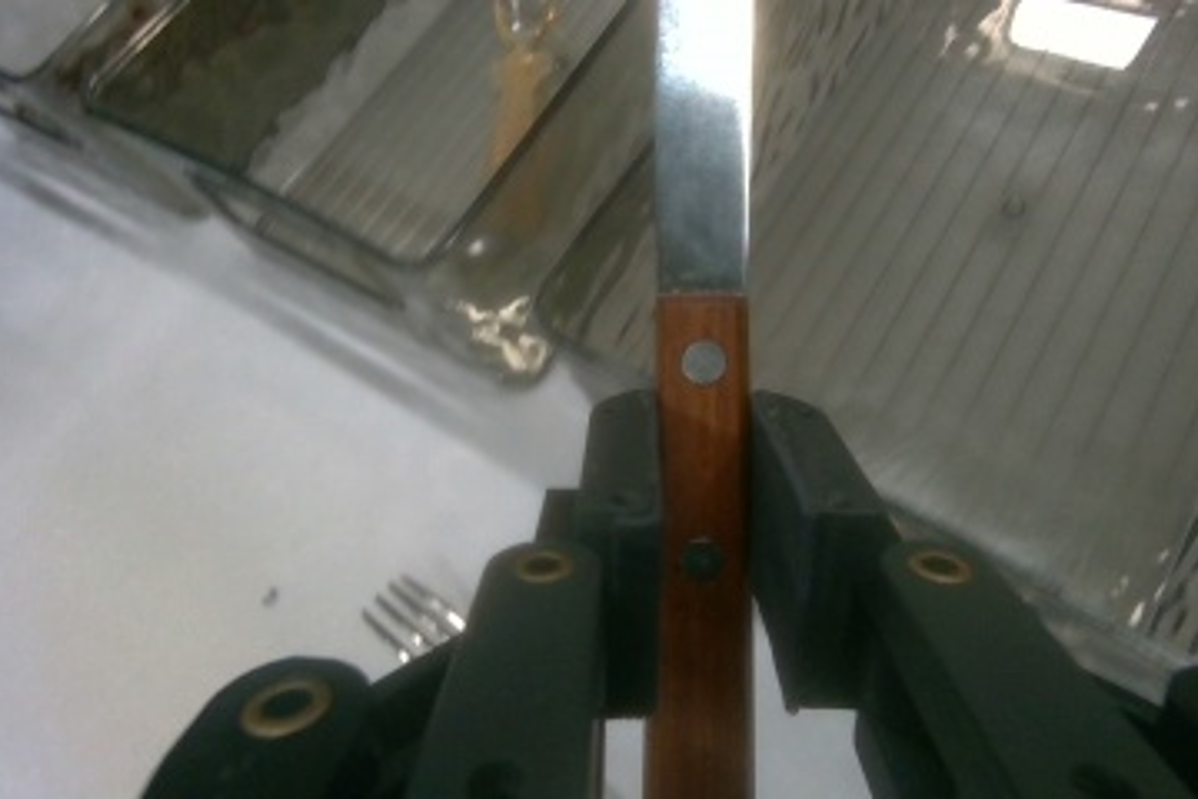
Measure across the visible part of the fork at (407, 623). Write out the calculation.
Real size ≈ 1.9 cm
Edges: (388, 643), (435, 596)
Size in the image = √((435 - 388)² + (643 - 596)²) = 66 px
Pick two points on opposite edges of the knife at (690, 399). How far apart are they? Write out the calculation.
Real size ≈ 1.1 cm
Edges: (660, 399), (747, 399)
Size in the image = 747 - 660 = 87 px
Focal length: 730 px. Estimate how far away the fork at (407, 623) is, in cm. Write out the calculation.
Depth = focal length · real size / size in the image = 730 · 1.9 / 66 = 21.0 cm
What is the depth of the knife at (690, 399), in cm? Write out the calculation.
Depth = focal length · real size / size in the image = 730 · 1.1 / 87 = 9.2 cm
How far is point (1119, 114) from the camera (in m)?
0.237
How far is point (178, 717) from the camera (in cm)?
21.8
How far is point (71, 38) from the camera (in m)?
0.241
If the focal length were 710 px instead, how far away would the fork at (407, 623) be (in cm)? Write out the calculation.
Depth = focal length · real size / size in the image = 710 · 1.9 / 66 = 20.4 cm
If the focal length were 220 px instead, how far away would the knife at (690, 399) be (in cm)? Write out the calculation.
Depth = focal length · real size / size in the image = 220 · 1.1 / 87 = 2.8 cm
